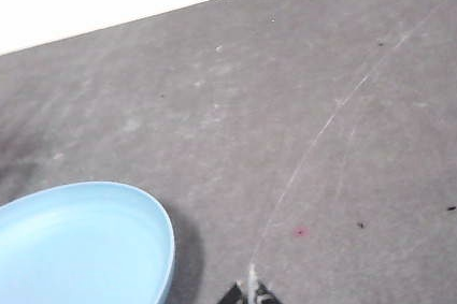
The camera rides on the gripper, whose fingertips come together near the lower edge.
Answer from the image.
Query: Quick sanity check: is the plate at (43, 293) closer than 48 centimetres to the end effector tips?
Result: yes
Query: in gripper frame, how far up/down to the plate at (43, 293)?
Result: down by 9.4 centimetres
